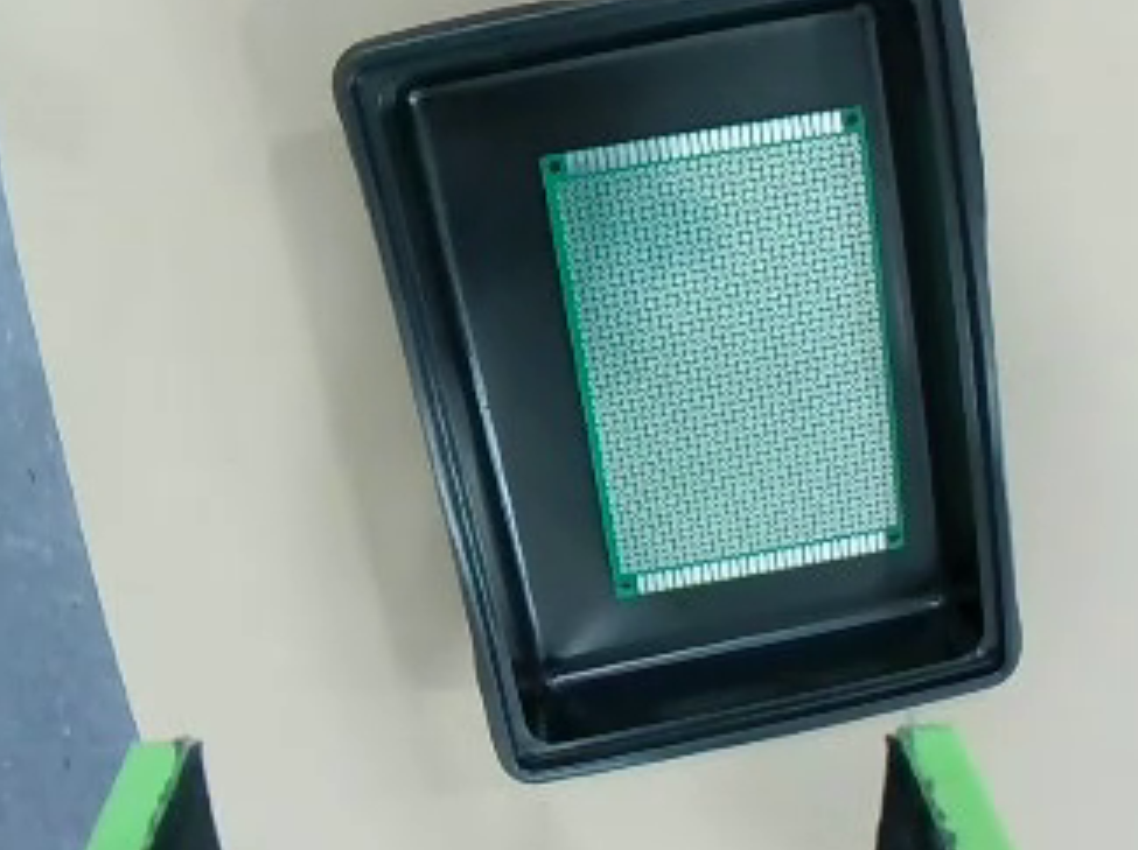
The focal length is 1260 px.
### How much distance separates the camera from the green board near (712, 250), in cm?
30.4 centimeters

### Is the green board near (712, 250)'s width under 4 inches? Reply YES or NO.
YES

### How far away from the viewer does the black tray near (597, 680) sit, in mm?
335 millimeters

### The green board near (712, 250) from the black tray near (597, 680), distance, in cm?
12.0 centimeters

